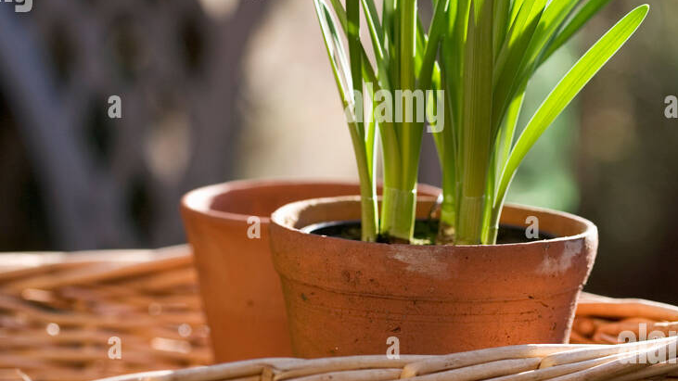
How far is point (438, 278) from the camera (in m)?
1.70
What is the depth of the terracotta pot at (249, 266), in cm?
180.8
